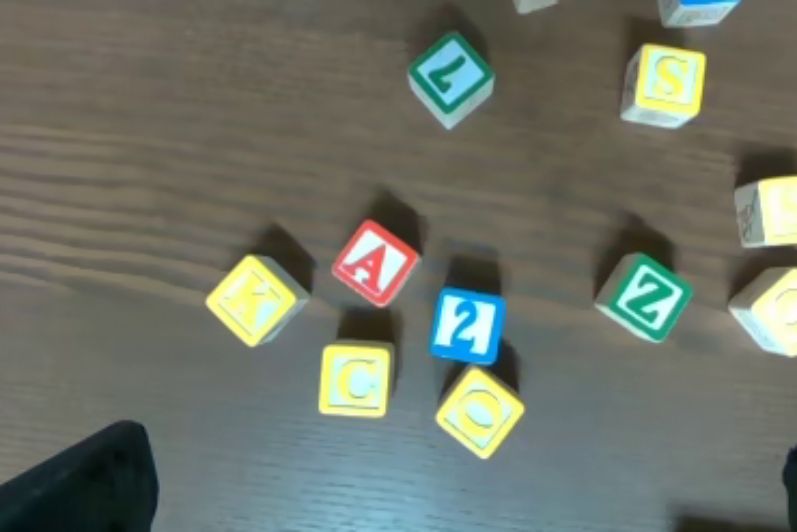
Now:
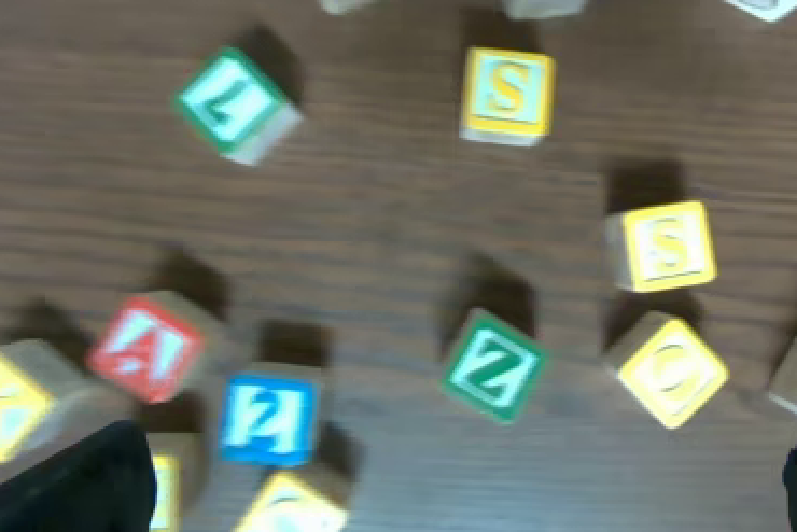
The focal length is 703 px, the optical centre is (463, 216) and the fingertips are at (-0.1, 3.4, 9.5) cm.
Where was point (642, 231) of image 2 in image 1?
[773, 196]
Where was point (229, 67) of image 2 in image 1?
[452, 47]
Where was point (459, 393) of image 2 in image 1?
[621, 315]
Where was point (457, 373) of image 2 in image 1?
[621, 299]
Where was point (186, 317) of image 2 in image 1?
[401, 243]
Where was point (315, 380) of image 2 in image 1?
[501, 299]
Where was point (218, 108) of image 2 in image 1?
[443, 78]
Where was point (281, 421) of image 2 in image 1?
[478, 327]
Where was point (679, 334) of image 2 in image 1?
out of view
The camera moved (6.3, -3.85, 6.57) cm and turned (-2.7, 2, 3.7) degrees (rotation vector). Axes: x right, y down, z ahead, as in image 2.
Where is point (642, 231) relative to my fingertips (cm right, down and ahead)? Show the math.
Match in image 1: (773, 196)
Lens distortion: small
With the camera's turn undone = (773, 196) rotated by (2.7, -2, -3.7) degrees = (742, 144)
Shift in x = 742 - 642 = 100 px
Pixels from centre = 742 - 463 = 279 px
Depth = (focal length * move right - pixels from centre * move ahead) / shift = (703 * 6.3 - 279 * 6.57) / 100 = (4428.9 - 1833.03) / 100 = 2595.87 / 100 = 26.0 cm
Right of the camera = (x - centre x) * depth / focal length = (642 - 463) * 26.0 / 703 = 6.6 cm
Down from the camera = (y - centre y) * depth / focal length = (231 - 216) * 26.0 / 703 = 0.6 cm
From the fingertips = (right, down, depth) - fingertips = (6.6, 0.6, 26.0) - (-0.1, 3.4, 9.5) = (6.7, -2.8, 16.5) cm
Between the fingers? no
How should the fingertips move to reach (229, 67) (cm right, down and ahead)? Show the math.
Match in image 1: (452, 47)
Lens distortion: small
With the camera's turn undone = (452, 47) rotated by (2.7, -2, -3.7) degrees = (415, 13)
Shift in x = 415 - 229 = 186 px
Pixels from centre = 415 - 463 = -48 px
Depth = (focal length * move right - pixels from centre * move ahead) / shift = (703 * 6.3 - (-48) * 6.57) / 186 = (4428.9 - (-315.36)) / 186 = 4744.26 / 186 = 25.5 cm
Right of the camera = (x - centre x) * depth / focal length = (229 - 463) * 25.5 / 703 = -8.5 cm
Down from the camera = (y - centre y) * depth / focal length = (67 - 216) * 25.5 / 703 = -5.4 cm
From the fingertips = (right, down, depth) - fingertips = (-8.5, -5.4, 25.5) - (-0.1, 3.4, 9.5) = (-8.4, -8.8, 16.0) cm
Between the fingers? no
